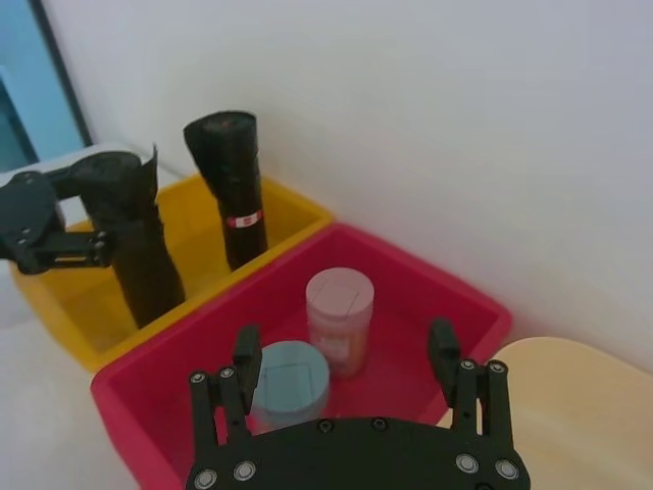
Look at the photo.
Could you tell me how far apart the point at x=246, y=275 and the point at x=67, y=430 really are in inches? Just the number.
6.9

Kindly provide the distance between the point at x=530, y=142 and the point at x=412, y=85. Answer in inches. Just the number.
3.5

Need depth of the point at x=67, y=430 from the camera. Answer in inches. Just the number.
11.8

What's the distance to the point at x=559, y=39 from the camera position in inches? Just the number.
8.2

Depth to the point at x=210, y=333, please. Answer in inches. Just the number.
12.0

